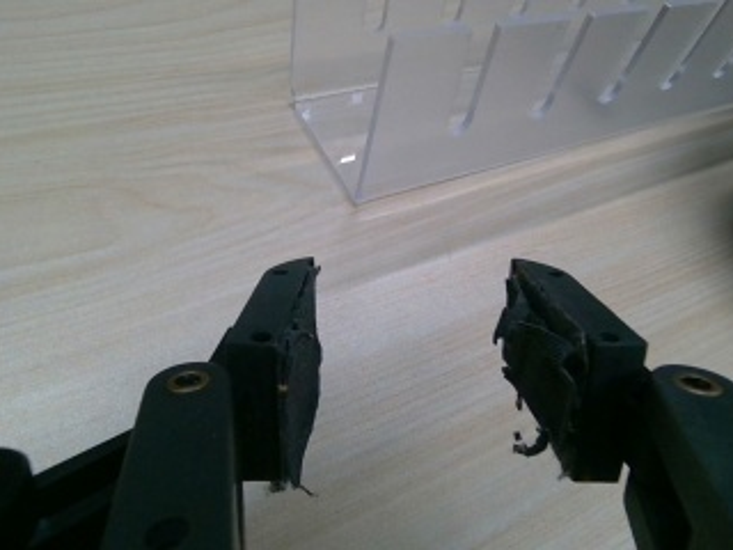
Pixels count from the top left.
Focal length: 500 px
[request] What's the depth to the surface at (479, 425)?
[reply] 14.9 cm
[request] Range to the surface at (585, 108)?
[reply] 20.4 cm
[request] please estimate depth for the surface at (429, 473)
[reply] 13.9 cm
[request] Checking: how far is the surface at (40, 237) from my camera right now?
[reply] 16.1 cm
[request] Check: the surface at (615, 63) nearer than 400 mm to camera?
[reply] yep
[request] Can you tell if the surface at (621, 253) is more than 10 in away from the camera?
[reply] nope
